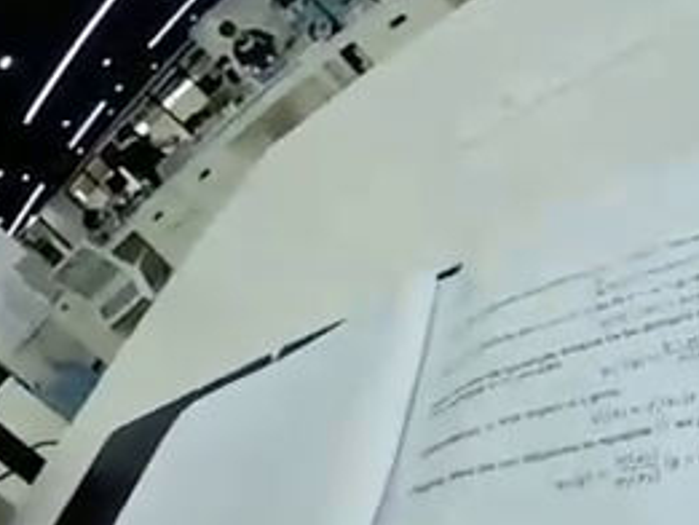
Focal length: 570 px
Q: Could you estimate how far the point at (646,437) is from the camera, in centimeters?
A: About 10.1 cm.
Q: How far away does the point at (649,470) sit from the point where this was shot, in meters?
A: About 0.095 m.
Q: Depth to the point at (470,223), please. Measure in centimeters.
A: About 25.2 cm.
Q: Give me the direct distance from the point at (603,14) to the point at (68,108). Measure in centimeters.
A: About 581.1 cm.
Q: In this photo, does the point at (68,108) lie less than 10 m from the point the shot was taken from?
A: Yes.
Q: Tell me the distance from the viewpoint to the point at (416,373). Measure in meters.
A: About 0.175 m.
